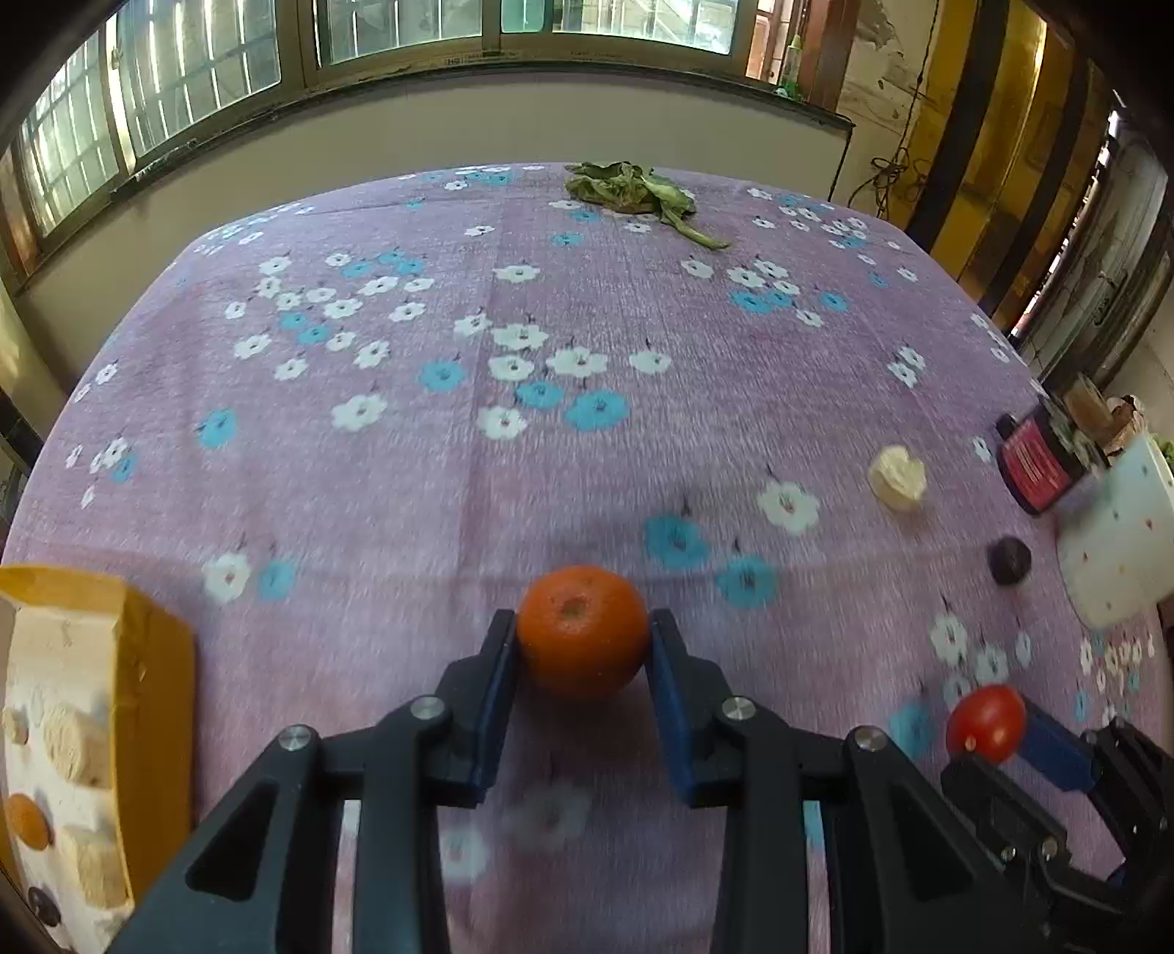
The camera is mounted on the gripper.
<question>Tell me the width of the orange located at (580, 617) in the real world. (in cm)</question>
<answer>3.2 cm</answer>
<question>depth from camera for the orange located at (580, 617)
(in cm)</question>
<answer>10.4 cm</answer>
